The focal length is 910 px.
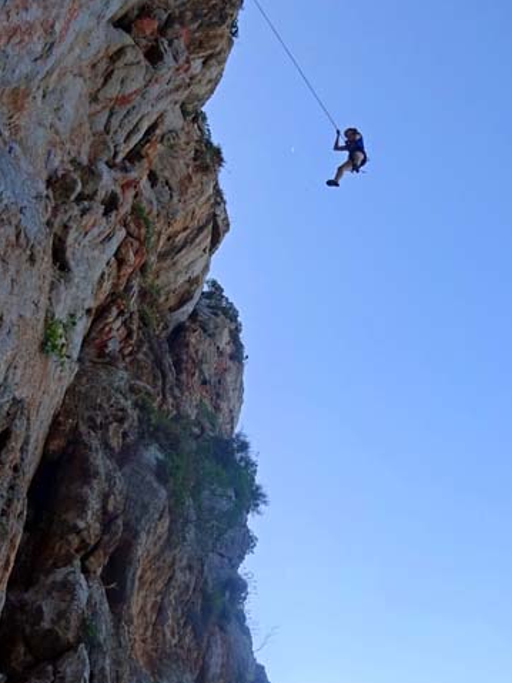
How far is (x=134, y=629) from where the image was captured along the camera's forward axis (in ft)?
60.9

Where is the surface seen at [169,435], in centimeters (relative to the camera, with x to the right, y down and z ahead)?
(-206, 222, 2125)

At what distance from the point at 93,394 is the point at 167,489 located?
9.88 ft

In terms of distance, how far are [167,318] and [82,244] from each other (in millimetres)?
9603

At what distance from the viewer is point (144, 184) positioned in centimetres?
2155

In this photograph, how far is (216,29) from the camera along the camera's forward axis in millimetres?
19903

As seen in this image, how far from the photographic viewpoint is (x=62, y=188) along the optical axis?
14.5 meters

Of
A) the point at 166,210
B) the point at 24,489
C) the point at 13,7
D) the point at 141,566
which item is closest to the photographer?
the point at 13,7

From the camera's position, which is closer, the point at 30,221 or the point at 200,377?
the point at 30,221

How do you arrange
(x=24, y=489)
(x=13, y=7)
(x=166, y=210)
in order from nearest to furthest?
(x=13, y=7) → (x=24, y=489) → (x=166, y=210)

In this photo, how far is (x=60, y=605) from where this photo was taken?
578 inches

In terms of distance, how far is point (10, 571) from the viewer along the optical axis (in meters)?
14.1

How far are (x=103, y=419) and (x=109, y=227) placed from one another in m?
4.23

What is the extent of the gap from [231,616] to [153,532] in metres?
5.08

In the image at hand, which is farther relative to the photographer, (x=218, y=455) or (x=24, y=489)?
(x=218, y=455)

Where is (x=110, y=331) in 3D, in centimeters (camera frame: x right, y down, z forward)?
(-324, -22, 2012)

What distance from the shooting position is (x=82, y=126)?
51.0ft

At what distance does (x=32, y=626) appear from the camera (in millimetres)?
14381

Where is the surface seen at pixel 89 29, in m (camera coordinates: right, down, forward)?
(-2.64, -4.92, 14.46)

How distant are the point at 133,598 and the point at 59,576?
11.1 feet

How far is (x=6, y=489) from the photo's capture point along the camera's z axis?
12766 millimetres

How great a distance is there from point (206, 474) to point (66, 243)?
31.5ft

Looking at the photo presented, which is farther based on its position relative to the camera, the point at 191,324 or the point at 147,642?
the point at 191,324
